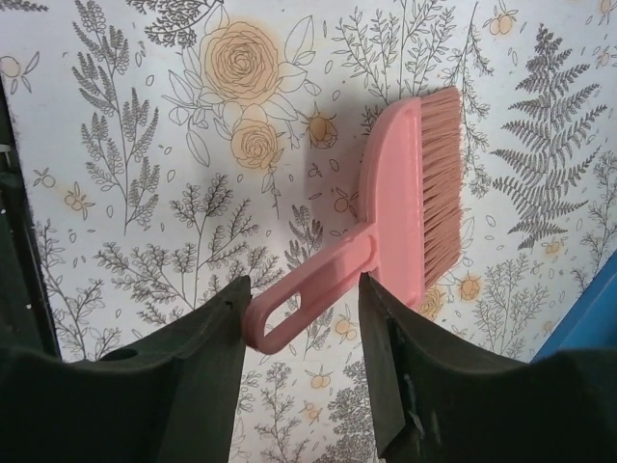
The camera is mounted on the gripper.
<question>Q: how far are the fingertips from the pink brush? I need it in inches.</question>
<answer>3.2 in</answer>
